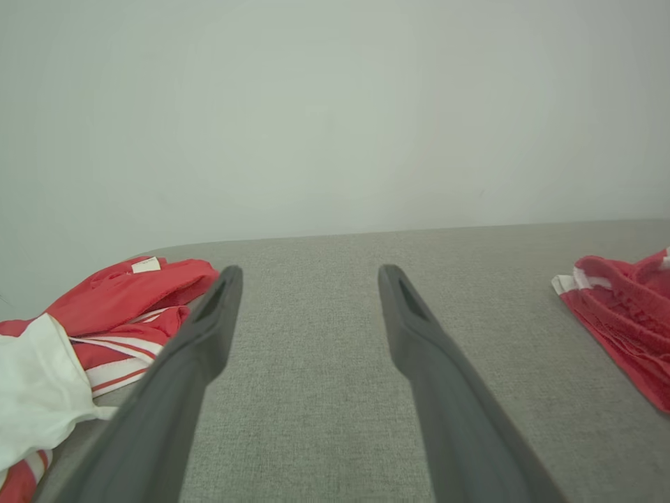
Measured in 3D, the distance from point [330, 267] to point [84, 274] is 598 millimeters.
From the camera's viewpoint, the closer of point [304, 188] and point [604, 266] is point [604, 266].
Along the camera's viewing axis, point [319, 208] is 634 millimeters out.
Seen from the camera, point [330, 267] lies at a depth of 382 millimeters.
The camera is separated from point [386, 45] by 536 millimeters.
